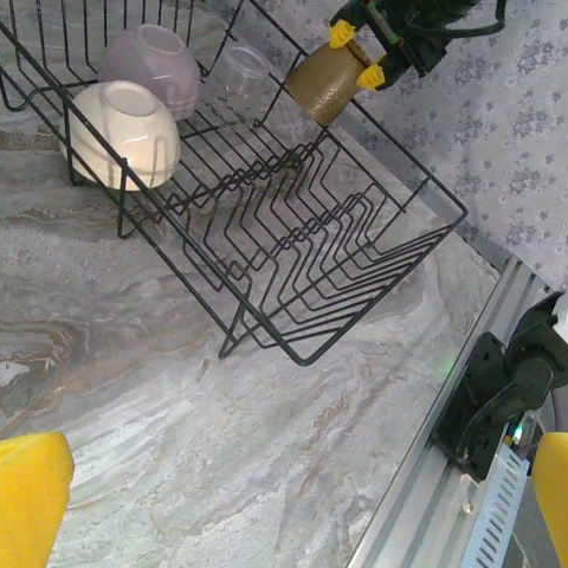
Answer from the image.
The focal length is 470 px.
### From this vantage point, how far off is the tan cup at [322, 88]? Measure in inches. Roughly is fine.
20

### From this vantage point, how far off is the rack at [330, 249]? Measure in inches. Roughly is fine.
22

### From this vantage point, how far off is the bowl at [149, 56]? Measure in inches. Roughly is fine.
19

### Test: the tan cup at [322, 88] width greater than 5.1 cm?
yes

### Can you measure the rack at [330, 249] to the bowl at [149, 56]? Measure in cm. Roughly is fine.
29

